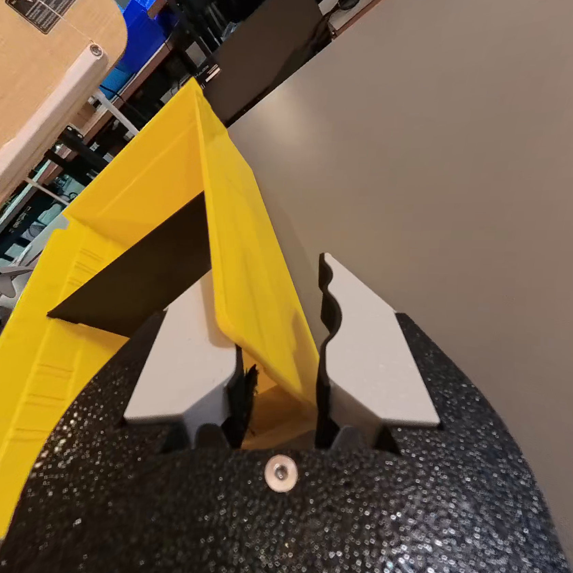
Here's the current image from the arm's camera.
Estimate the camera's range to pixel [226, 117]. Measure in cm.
Around 50.8 cm
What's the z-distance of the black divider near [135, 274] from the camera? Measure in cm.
Around 21.2 cm
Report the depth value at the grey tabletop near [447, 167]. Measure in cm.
Around 18.0 cm
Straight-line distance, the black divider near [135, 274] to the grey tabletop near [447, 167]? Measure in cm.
Around 23.5 cm
